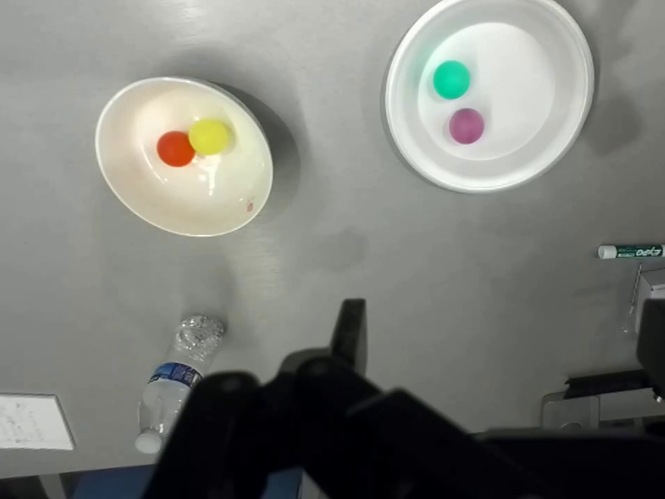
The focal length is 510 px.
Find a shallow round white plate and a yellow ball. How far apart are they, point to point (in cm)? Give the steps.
Shallow round white plate: pixel (515, 39), depth ≈ 53.7 cm
Yellow ball: pixel (208, 134), depth ≈ 53.4 cm
Gap across the image ≈ 33.9 cm
Depth gap = 53.7 - 53.4 = 0.3 cm
Straight-line distance = sqrt(gap across the image^2 + depth gap^2) = sqrt(33.9^2 + 0.3^2) = 33.9 cm
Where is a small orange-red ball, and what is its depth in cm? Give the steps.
Location: (174, 144)
Edges: (167, 133), (182, 166)
Size in pixels = sqrt((182 - 167)^2 + (166 - 133)^2) = 36 px
True size ≈ 3.7 cm
Distance = focal length * true size / size in pixels = 510 * 3.7 / 36 = 52.4 cm
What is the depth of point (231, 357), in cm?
77.8
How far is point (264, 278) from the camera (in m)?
0.699
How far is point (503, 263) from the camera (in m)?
0.700
